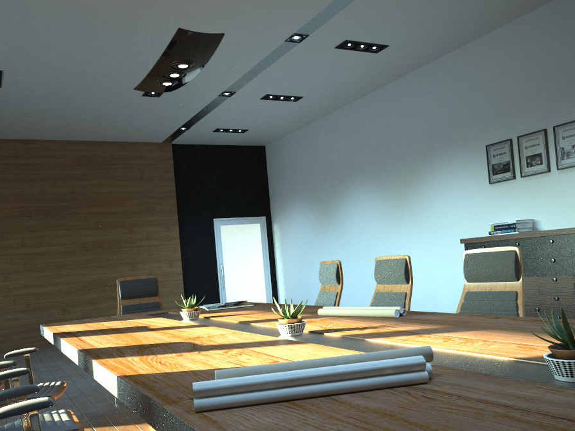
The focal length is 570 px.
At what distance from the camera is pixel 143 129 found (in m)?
10.3

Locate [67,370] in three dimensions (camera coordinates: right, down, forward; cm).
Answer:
(-282, 198, 722)

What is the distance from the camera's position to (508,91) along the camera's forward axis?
22.6 feet

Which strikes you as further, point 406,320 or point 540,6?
point 540,6

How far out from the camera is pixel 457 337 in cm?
218

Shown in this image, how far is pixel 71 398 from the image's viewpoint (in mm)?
5442

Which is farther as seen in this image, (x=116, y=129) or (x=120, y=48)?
(x=116, y=129)

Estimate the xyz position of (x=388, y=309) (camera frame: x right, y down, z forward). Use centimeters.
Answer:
(54, 51, 306)

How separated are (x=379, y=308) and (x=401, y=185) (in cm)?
570

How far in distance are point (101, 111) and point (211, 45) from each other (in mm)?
5824

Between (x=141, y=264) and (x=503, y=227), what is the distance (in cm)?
694

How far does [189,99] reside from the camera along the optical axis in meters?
8.75

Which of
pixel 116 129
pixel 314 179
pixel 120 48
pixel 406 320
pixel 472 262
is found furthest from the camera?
pixel 314 179

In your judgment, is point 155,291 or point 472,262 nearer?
point 472,262

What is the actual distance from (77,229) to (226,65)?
4.86m

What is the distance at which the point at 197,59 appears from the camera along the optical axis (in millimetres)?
3893

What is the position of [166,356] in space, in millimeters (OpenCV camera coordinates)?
(-496, 579, 2316)

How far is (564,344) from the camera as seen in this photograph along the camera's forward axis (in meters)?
1.41

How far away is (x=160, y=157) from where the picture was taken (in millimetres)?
11412

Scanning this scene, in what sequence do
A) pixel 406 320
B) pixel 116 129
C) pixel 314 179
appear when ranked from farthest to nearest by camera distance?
pixel 314 179, pixel 116 129, pixel 406 320

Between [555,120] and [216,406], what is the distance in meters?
6.05

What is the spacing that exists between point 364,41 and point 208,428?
6.47m

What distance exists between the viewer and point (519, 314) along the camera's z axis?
127 inches
